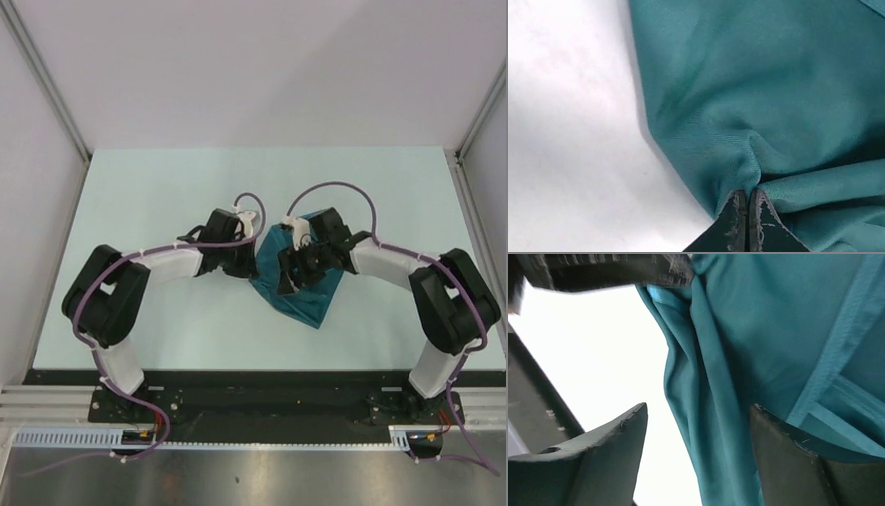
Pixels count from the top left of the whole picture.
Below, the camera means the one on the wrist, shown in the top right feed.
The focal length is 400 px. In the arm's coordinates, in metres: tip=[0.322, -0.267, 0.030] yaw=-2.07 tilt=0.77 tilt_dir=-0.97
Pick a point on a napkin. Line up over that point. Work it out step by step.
Napkin: at (812, 76)
Spot straight below the gripper: (728, 188)
Offset right in the picture ≈ 0.035 m
Offset up in the picture ≈ 0.044 m
Picture right, in the arm's axes = (cos(yaw), sin(yaw)) = (cos(-2.07), sin(-2.07)) = (-0.479, -0.878)
Picture up, in the arm's axes = (-sin(yaw), cos(yaw)) = (0.878, -0.479)
Move = offset right · picture right + offset up · picture up = 0.035 · (-0.479, -0.878) + 0.044 · (0.878, -0.479) = (0.022, -0.052) m
New position = tip + move = (0.322, -0.267) + (0.022, -0.052) = (0.344, -0.319) m
Length of the move = √(0.022² + (-0.052)²) = 0.056 m
Lined up before moving (within 0.02 m)? 0.056 ≥ 0.02, so no
